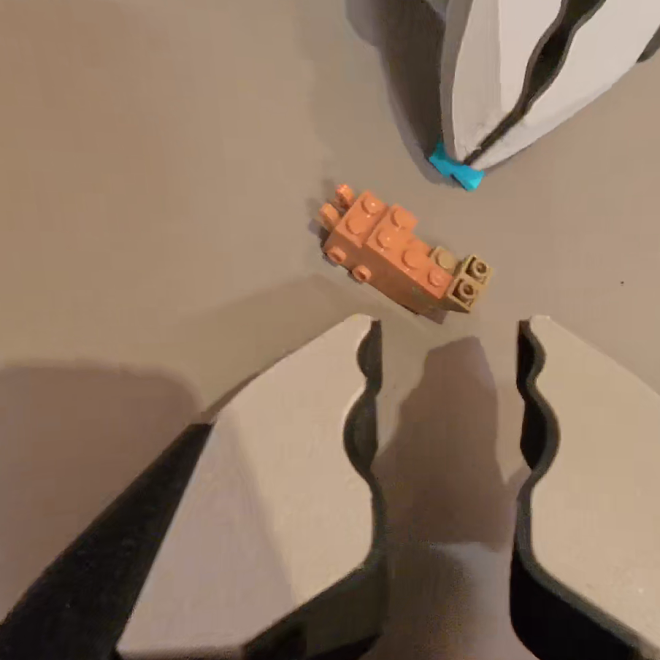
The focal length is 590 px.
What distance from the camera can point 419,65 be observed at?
19.8cm

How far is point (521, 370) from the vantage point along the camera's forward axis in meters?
0.116

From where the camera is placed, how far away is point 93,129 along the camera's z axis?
167 mm

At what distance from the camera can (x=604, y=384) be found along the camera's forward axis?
0.096 meters

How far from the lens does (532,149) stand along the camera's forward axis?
0.642 feet

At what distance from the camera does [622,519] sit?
0.070 metres

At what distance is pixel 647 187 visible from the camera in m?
0.201

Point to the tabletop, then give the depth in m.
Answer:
(130, 158), 0.166 m

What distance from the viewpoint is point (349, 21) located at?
198 mm
